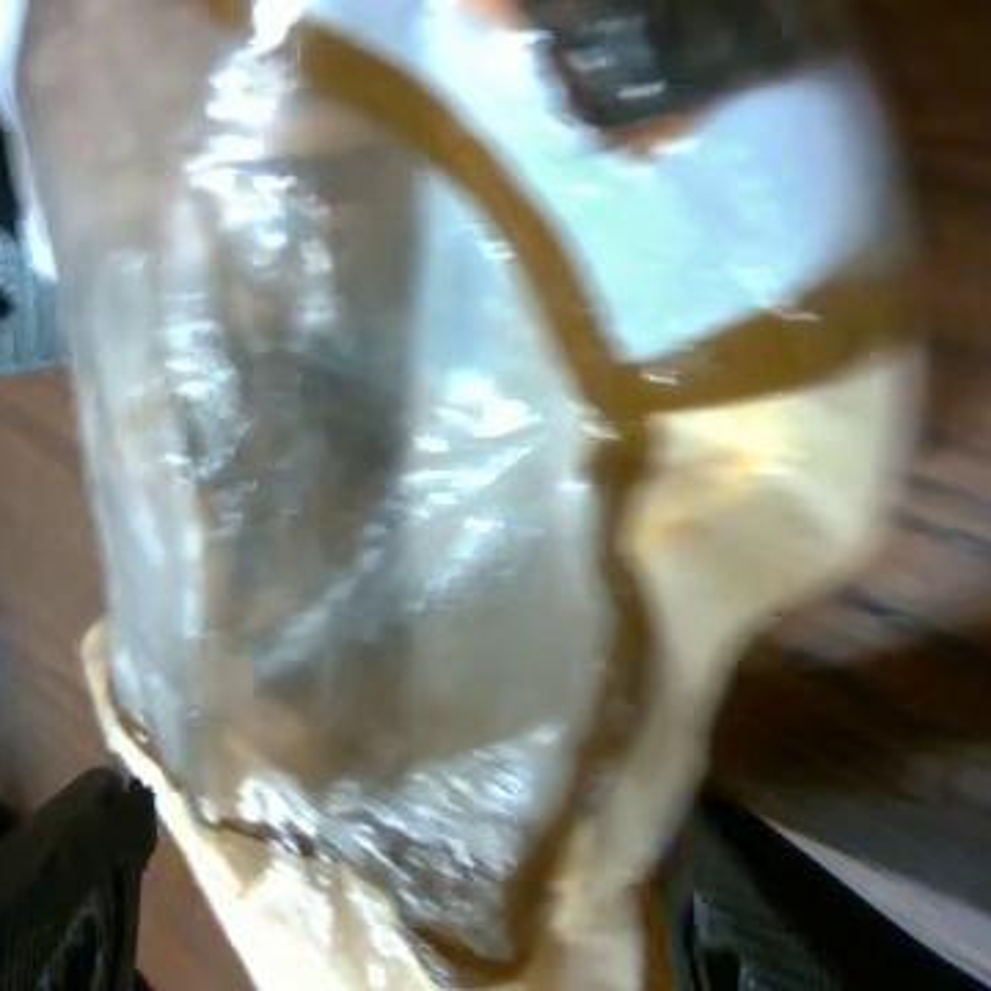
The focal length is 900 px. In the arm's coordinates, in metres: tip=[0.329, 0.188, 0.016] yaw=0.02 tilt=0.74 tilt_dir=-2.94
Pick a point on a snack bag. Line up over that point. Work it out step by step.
Snack bag: at (474, 243)
Spot straight below the gripper: (424, 815)
Error right in the picture ≈ -0.008 m (as if seen from straight overhead; perspective puts the point's pixel right of the landing spot)
Error up in the picture ≈ 0.057 m
Picture right, in the arm's axes = (cos(yaw), sin(yaw)) = (cos(0.02), sin(0.02)) = (1.000, 0.020)
Picture up, in the arm's axes = (-sin(yaw), cos(yaw)) = (-0.020, 1.000)
Move = error right · picture right + error up · picture up = -0.008 · (1.000, 0.020) + 0.057 · (-0.020, 1.000) = (-0.009, 0.057) m
Goal = tip + move = (0.329, 0.188) + (-0.009, 0.057) = (0.320, 0.245) m
Distance to move = √((-0.009)² + 0.057²) = 0.058 m
Lined up before moving (within 0.02 m)? 0.058 ≥ 0.02, so no
